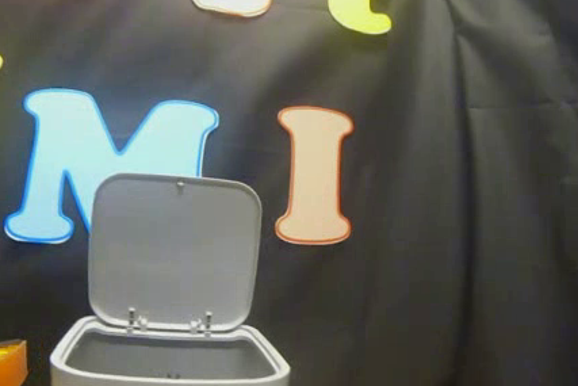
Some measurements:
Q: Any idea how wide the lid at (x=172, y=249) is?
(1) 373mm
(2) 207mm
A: 2
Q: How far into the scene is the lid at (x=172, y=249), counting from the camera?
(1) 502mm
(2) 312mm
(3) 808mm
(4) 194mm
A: 1
